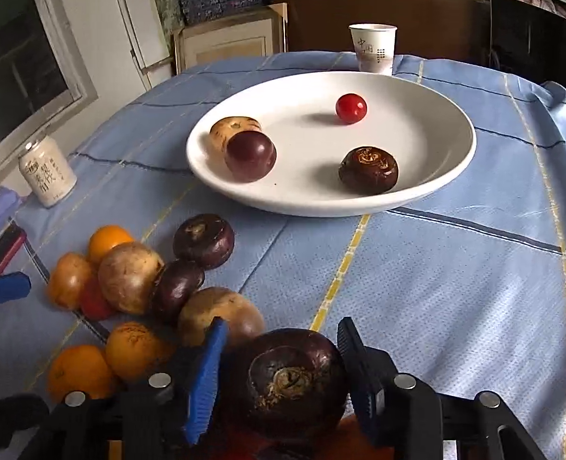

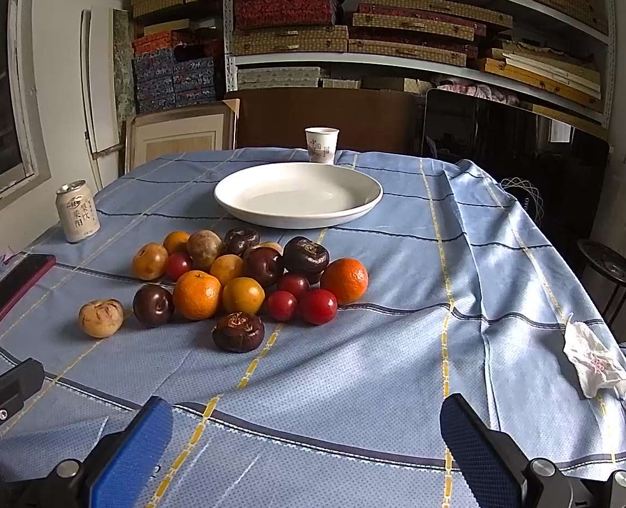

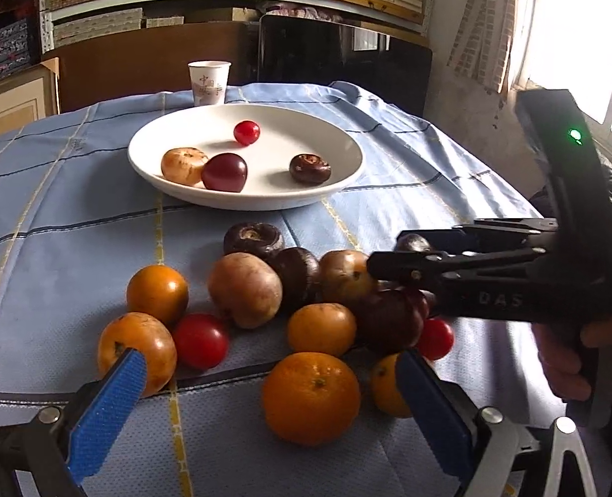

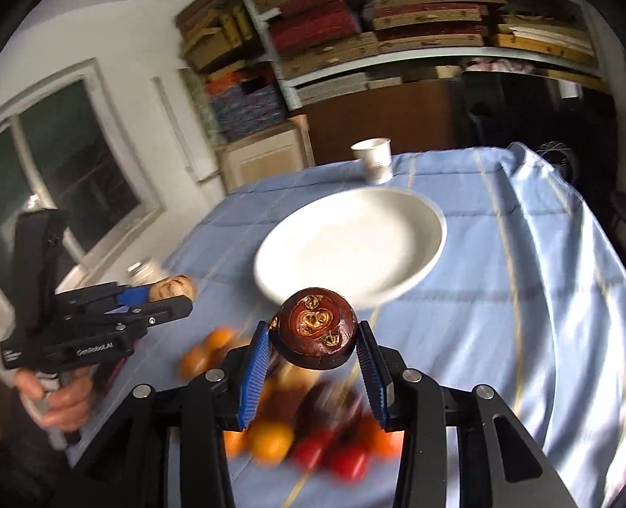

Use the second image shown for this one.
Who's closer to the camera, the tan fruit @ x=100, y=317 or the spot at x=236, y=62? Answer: the tan fruit @ x=100, y=317
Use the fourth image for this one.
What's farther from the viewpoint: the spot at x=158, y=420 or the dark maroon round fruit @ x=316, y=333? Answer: the dark maroon round fruit @ x=316, y=333
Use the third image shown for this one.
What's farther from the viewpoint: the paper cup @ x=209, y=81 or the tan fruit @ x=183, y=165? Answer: the paper cup
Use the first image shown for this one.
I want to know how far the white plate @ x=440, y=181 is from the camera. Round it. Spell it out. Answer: six inches
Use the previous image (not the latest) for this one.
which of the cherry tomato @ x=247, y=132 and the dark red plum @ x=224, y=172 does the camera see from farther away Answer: the cherry tomato
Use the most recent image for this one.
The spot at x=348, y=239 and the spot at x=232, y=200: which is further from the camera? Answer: the spot at x=232, y=200
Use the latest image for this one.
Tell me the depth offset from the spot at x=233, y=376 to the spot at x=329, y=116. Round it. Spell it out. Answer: forty-five inches
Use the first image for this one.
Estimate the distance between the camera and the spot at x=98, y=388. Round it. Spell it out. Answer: four inches
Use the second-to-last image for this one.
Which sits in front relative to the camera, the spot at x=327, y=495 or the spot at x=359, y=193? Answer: the spot at x=327, y=495
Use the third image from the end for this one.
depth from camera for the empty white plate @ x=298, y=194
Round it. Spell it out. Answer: twenty-two inches
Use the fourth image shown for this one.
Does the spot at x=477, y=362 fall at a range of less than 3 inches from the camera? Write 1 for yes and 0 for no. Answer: 0
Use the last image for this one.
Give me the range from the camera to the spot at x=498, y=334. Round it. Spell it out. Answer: seven inches
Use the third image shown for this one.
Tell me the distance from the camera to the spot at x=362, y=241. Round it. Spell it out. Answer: ten inches
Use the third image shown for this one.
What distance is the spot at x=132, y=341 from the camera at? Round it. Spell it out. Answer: five inches
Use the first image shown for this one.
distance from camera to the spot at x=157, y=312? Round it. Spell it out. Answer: six inches
